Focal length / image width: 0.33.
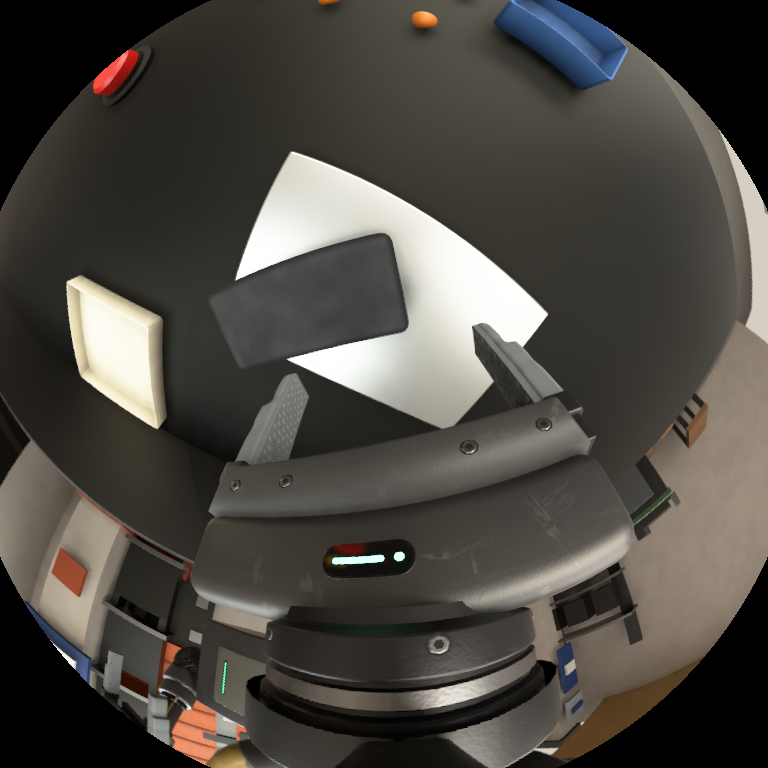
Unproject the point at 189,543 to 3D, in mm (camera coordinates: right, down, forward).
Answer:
(-261, 214, 221)

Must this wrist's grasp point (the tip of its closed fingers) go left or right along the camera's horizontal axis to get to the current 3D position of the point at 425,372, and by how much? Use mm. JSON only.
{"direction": "right", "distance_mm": 41}

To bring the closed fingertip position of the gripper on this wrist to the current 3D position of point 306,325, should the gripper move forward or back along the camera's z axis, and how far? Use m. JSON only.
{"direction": "forward", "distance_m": 0.034}

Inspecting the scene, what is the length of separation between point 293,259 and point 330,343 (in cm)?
7.2

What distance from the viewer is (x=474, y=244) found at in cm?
19.1

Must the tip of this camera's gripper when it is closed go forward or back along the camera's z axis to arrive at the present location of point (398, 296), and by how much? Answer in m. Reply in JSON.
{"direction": "forward", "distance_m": 0.025}

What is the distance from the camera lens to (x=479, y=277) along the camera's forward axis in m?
0.195

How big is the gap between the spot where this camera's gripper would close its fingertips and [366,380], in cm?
10.2

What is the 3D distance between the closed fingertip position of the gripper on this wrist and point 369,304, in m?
0.054

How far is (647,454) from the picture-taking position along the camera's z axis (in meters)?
1.606

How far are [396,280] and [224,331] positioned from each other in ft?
0.488

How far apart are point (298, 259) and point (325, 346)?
0.072 metres

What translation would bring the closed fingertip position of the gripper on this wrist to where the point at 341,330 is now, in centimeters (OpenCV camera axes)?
(-3.3, -2.8, 3.8)

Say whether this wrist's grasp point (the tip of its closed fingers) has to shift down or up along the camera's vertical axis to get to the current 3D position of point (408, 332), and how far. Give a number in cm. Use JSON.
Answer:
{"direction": "up", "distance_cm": 3.3}

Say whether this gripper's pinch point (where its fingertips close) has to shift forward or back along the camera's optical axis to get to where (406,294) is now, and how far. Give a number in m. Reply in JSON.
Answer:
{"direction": "forward", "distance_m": 0.052}

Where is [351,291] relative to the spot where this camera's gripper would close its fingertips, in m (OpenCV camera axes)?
(-0.024, -0.053, 0.021)

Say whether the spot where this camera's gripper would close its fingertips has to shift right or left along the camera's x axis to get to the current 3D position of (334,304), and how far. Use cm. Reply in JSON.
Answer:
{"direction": "left", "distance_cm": 3.7}

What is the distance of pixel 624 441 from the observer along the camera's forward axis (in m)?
0.376

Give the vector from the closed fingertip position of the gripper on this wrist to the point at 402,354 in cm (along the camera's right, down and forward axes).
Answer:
(1.7, -1.5, 8.5)

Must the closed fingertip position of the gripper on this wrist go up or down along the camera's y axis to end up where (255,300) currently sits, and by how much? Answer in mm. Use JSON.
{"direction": "up", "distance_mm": 52}
